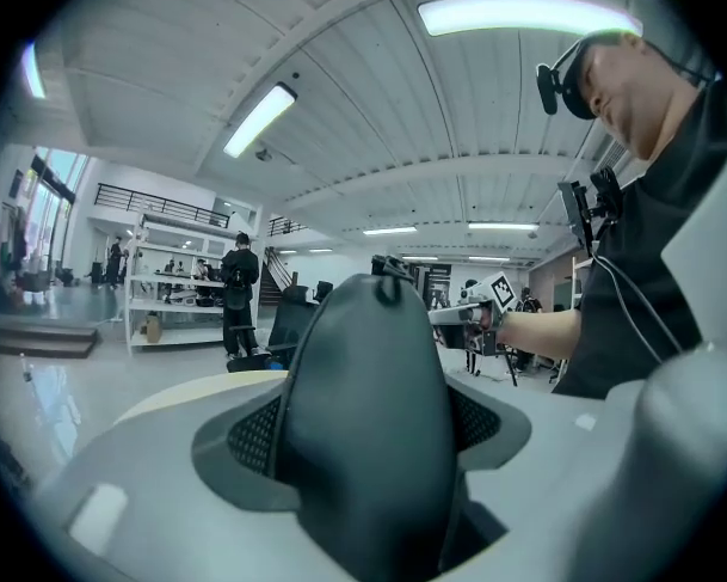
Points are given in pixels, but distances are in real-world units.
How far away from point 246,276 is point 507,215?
4.606 m

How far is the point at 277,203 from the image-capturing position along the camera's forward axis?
3.488 meters

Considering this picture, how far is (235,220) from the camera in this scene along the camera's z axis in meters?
6.845

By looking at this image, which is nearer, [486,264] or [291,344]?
[291,344]

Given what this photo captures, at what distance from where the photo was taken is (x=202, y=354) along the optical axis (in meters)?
2.057

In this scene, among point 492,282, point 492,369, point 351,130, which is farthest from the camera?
point 492,369

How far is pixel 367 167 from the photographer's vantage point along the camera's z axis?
2291mm

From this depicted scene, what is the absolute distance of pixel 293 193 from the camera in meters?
3.192

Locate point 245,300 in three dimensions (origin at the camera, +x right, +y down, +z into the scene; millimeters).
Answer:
(-1620, 136, 2229)

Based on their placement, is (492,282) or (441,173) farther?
(441,173)

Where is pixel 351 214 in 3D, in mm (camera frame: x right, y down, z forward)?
(-283, -1801, 4045)

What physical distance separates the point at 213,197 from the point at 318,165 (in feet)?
25.184

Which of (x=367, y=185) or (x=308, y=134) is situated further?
(x=367, y=185)

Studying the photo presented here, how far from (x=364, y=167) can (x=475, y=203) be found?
2.035 m

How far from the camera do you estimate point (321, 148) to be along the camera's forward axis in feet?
6.366

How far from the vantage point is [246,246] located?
7.564 ft

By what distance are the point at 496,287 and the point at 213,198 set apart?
10.158 m

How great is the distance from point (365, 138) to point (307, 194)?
1.871 metres

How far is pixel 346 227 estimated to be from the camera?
197.57 inches

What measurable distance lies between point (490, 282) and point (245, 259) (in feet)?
8.648

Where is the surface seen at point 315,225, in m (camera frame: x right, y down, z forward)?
(-1.262, -1.732, 4.518)

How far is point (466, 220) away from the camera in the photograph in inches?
136.44

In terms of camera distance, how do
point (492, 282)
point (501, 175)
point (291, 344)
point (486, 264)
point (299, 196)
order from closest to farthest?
point (492, 282)
point (291, 344)
point (501, 175)
point (299, 196)
point (486, 264)
